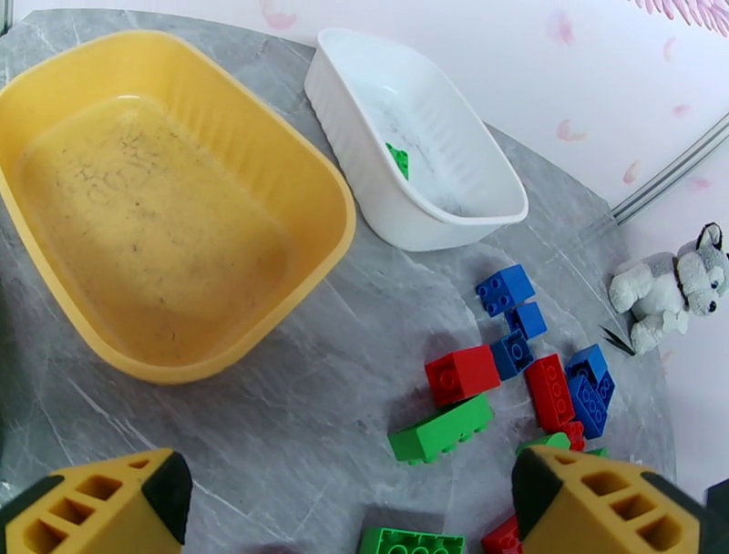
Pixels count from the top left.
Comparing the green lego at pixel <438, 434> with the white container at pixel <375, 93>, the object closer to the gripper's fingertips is the green lego.
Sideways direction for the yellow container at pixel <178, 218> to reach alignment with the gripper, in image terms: right.
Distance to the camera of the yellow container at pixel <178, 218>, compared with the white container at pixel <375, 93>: closer.
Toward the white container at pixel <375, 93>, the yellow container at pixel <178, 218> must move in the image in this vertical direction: up.
